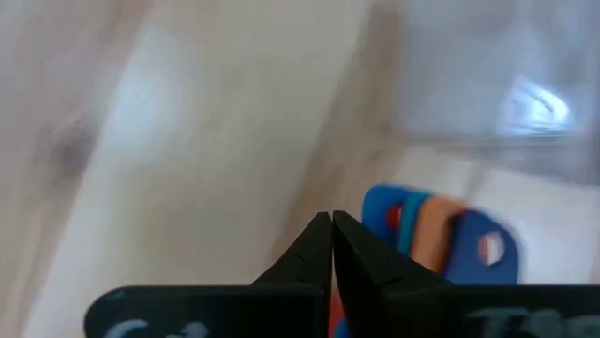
What's the range from the camera to the surface at (x=260, y=175)?
=> Around 14.4cm
Give me the depth of the surface at (x=248, y=123).
=> Around 14.0cm
Which one's further back, the surface at (x=541, y=42) or the surface at (x=114, y=55)?
=> The surface at (x=541, y=42)
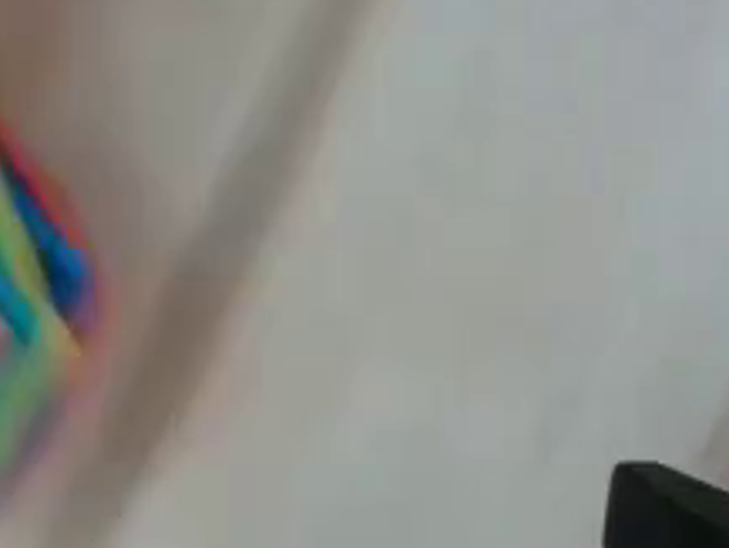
What's the range from the camera to the surface at (x=710, y=149)?
=> Around 24.4cm
Give me the depth of the surface at (x=619, y=321).
=> Around 24.4cm
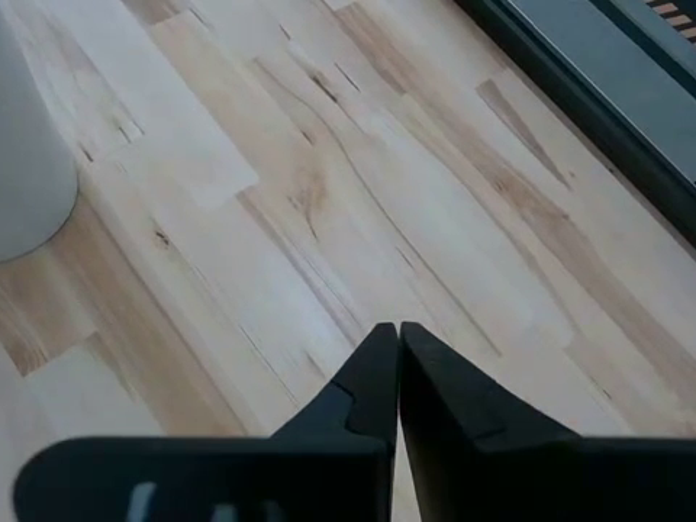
What's the range from the camera to the surface at (x=503, y=366)?
=> Around 29.1cm
Give me the depth of the surface at (x=521, y=92).
=> Around 37.4cm
